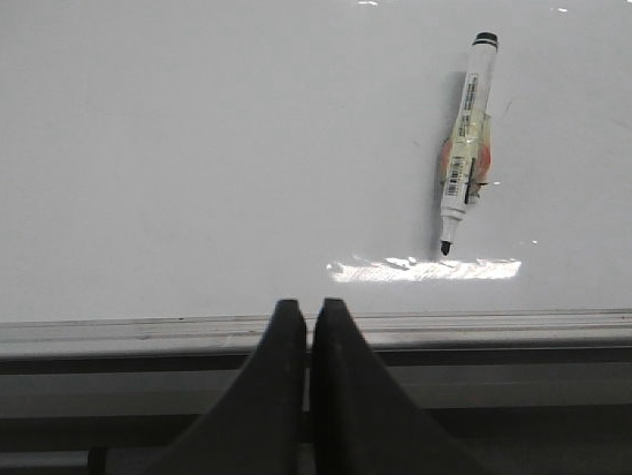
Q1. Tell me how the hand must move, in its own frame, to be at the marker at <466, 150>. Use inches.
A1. Right: 3.7 inches, down: 1.2 inches and forward: 8.6 inches

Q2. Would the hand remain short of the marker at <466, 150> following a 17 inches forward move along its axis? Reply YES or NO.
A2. NO

